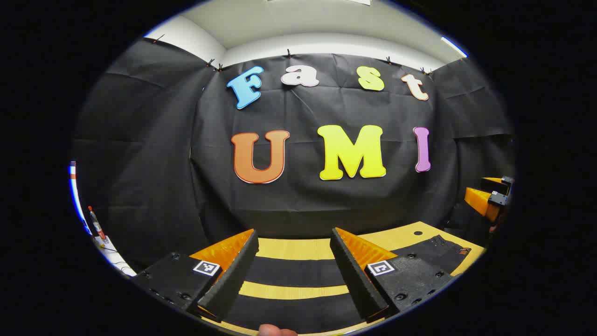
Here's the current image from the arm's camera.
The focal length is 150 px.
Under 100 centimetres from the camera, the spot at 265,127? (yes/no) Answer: Yes
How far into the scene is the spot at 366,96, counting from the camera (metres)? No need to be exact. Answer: Close to 0.64 metres.
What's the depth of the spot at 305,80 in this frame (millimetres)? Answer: The spot at 305,80 sits about 636 millimetres away.
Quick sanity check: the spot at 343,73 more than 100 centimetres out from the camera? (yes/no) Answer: No
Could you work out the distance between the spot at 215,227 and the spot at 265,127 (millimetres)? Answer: That's roughly 631 millimetres.
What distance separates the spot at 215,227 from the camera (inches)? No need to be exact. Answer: About 26 inches.
